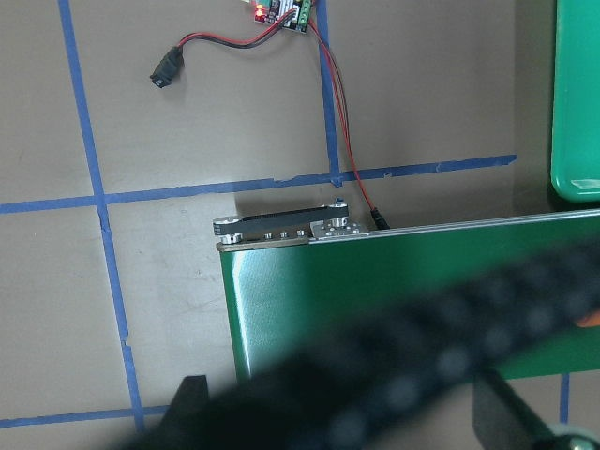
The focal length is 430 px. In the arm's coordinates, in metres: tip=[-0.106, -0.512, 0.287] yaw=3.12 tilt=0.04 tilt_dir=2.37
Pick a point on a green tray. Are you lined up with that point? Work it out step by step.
Green tray: at (576, 136)
Where the gripper would land: (310, 256)
Error right in the image ≈ 0.269 m
Error up in the image ≈ 0.103 m
Image right, in the arm's axes = (cos(yaw), sin(yaw)) = (cos(3.12), sin(3.12)) = (-1.000, 0.022)
Image up, in the arm's axes = (-sin(yaw), cos(yaw)) = (-0.022, -1.000)
Move = error right * image right + error up * image up = 0.269 * (-1.000, 0.022) + 0.103 * (-0.022, -1.000) = (-0.271, -0.097) m
New position = tip + move = (-0.106, -0.512) + (-0.271, -0.097) = (-0.377, -0.609) m
Length of the move = sqrt((-0.271)^2 + (-0.097)^2) = 0.288 m
Lined up (within 0.02 m)? 0.288 >= 0.02, so no
